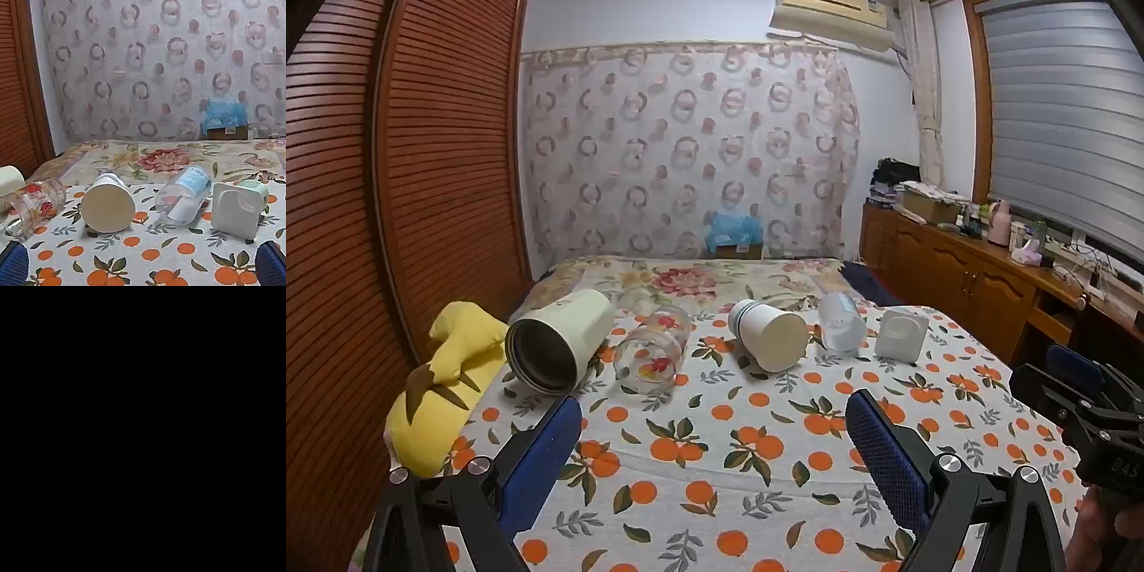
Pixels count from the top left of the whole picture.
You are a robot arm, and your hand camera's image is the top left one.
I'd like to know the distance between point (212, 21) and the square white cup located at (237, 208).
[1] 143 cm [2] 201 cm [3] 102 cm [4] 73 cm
2
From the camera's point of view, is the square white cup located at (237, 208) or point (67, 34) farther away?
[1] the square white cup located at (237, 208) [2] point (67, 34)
2
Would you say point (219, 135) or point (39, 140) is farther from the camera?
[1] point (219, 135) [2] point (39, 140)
1
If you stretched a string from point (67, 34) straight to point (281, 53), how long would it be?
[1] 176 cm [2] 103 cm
1
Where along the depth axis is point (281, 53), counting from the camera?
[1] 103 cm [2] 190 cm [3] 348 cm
2
